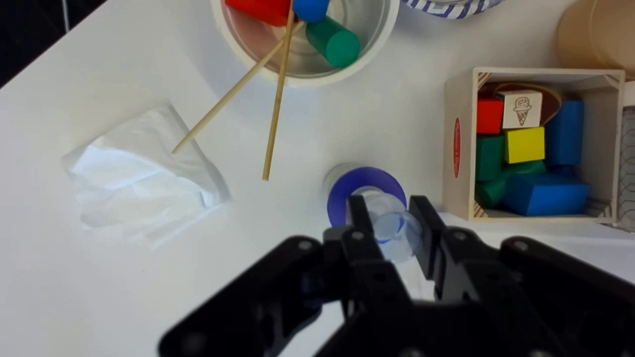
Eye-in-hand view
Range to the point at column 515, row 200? 0.353 m, roughly.
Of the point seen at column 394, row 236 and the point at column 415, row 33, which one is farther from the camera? The point at column 415, row 33 is deeper.
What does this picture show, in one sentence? A dark gripper reaches over a white table that has a box of colorful blocks, a bowl with wooden sticks across it, and a crumpled white tissue or napkin.
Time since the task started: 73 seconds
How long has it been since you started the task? 73 seconds
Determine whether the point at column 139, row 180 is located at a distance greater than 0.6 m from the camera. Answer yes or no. no
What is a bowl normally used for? A bowl is normally used to hold food or other small items.
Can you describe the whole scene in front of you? I'm looking down at a white tabletop, with my dark gripper fingers around a clear object above something round and blue. A bowl with colorful pieces and two thin wooden sticks is at the top, and a crumpled white sheet lies on the left. On the right is an open box of red, yellow, green and blue blocks, one of them white with an ice cream cone picture.
